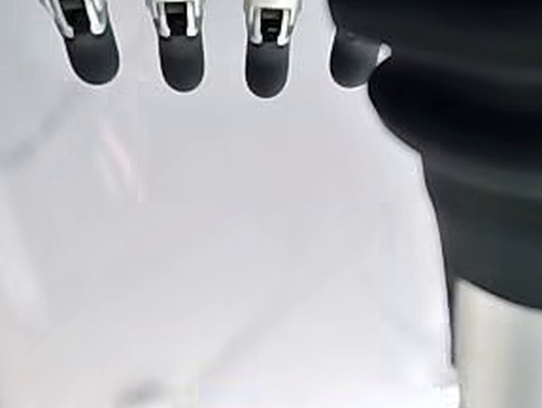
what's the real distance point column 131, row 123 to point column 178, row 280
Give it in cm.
approx. 22.9 cm
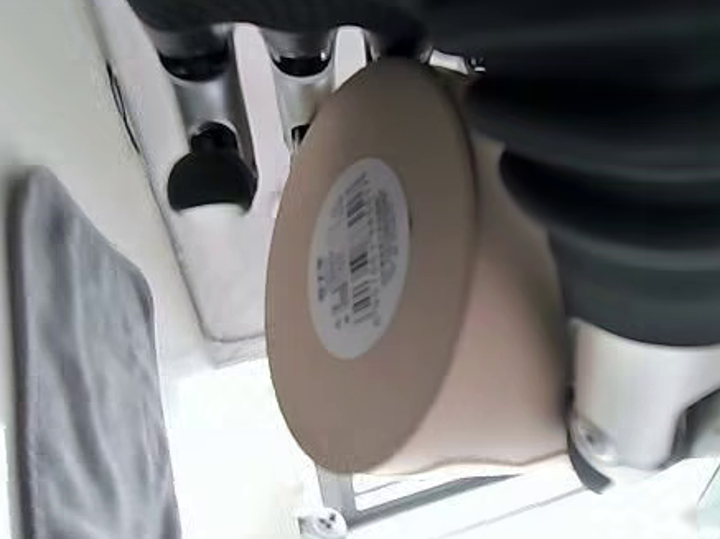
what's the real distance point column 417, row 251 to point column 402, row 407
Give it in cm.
approx. 2.8 cm
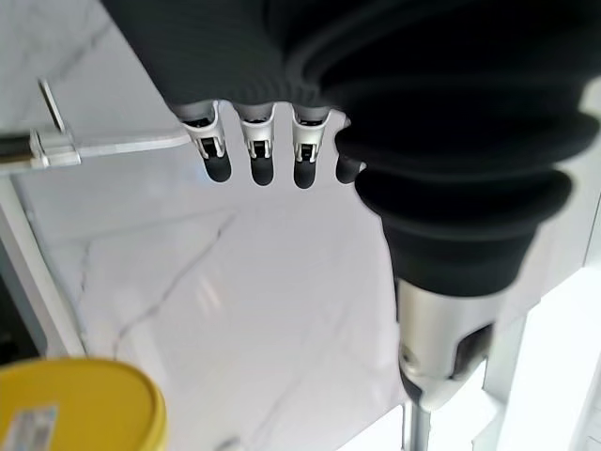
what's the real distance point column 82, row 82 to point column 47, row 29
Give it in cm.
approx. 7.1 cm
